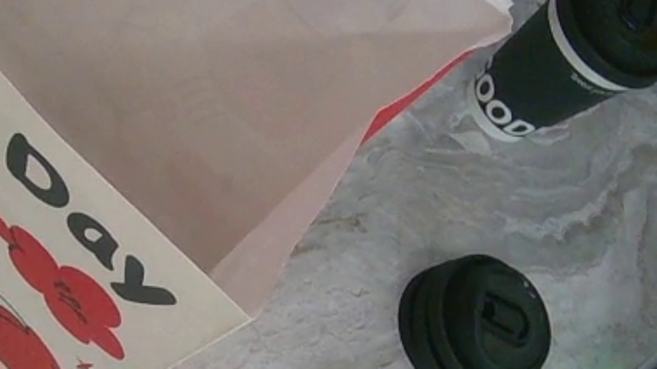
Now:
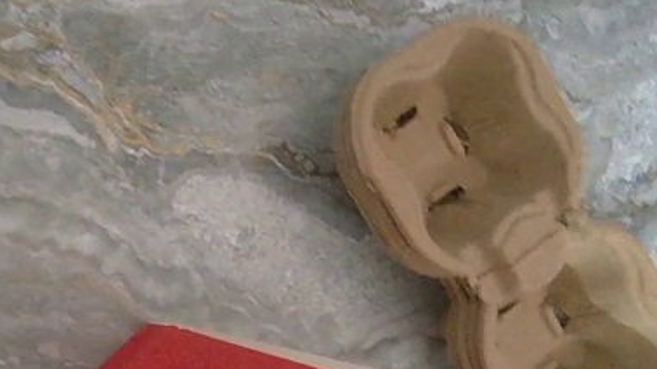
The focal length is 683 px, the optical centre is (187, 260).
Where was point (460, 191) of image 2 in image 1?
hidden
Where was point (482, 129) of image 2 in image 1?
out of view
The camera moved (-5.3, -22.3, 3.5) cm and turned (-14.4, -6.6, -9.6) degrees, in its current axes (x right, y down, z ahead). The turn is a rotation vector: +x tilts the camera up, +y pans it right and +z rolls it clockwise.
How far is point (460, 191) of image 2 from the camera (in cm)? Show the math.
Same point in image 1: hidden, so can't triangulate
Depth by eye ≈ 34.5 cm
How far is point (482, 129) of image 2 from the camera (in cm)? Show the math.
Same point in image 1: out of view, so can't triangulate
Depth by eye ≈ 33.1 cm
